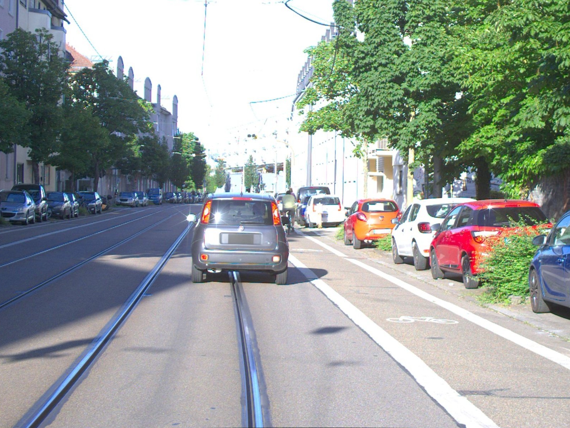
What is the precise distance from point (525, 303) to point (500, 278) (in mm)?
603

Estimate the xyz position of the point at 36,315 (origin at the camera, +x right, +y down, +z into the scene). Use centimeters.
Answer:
(-295, 120, 1455)

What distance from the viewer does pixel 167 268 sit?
78.5ft

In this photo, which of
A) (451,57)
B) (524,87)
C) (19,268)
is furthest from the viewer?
(451,57)

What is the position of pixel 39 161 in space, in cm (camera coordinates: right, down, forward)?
(-1554, -328, 7735)

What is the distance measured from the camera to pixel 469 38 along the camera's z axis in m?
34.4

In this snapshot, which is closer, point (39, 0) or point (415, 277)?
point (415, 277)

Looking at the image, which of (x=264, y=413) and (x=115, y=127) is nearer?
(x=264, y=413)

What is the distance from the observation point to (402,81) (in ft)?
105

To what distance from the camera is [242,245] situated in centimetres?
1935

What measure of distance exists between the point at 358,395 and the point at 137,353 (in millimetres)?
2859

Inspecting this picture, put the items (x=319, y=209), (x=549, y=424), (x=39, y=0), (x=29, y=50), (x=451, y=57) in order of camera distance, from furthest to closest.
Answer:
(x=39, y=0) → (x=29, y=50) → (x=319, y=209) → (x=451, y=57) → (x=549, y=424)

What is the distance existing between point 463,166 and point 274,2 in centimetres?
1774

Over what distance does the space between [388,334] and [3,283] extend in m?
8.11

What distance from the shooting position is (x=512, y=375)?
420 inches

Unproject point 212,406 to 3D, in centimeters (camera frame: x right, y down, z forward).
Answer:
(-52, 138, 881)

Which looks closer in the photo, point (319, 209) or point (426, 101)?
point (426, 101)

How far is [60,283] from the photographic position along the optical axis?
19211 millimetres

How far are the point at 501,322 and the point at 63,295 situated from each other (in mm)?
6241

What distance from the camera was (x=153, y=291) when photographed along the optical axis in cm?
1856

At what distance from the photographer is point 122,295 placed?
1767 centimetres

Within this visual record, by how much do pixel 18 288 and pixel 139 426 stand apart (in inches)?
427

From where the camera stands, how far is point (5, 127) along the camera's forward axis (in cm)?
4846
